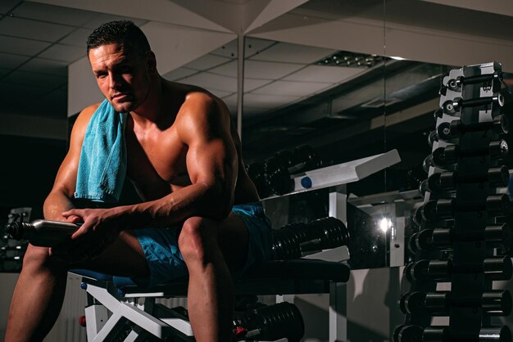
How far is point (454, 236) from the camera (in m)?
2.928
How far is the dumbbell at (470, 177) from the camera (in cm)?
294.7
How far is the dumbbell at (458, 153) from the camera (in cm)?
298.6
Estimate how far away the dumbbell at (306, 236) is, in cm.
319.5
